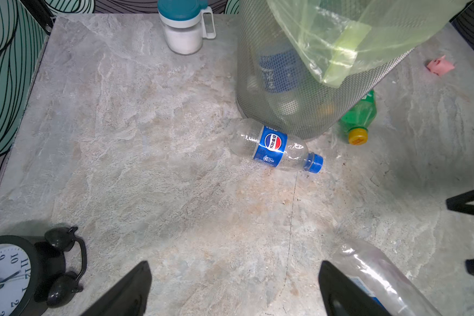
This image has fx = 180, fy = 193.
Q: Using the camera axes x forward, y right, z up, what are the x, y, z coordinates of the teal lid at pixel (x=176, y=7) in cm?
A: (35.8, -11.4, 28.5)
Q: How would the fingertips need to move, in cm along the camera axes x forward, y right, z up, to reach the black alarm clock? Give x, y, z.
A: (12.4, -24.9, -8.3)
